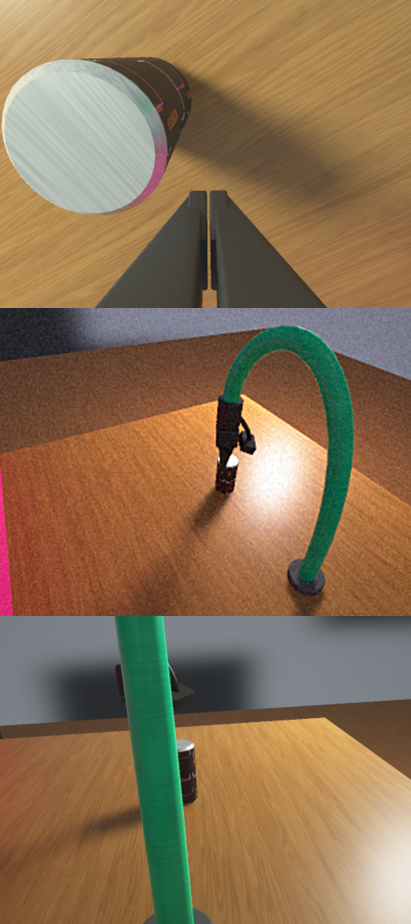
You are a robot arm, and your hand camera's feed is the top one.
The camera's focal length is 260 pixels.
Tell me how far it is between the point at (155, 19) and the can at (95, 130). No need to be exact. 133 millimeters
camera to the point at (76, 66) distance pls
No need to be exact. 90 millimeters
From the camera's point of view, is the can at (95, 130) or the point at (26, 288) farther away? the point at (26, 288)
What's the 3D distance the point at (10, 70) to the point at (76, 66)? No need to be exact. 168 millimeters
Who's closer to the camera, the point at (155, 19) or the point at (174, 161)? the point at (155, 19)
